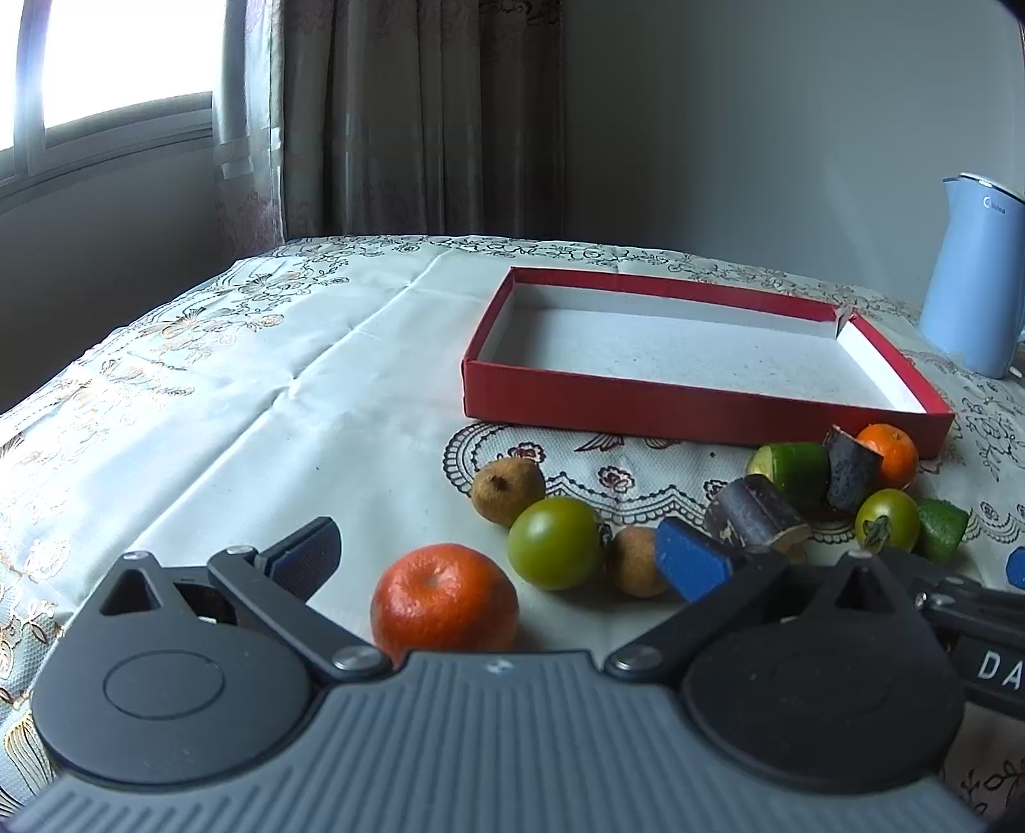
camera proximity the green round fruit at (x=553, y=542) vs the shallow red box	green round fruit
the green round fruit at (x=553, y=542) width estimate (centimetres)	3.1
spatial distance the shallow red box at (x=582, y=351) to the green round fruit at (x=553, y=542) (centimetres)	19.8
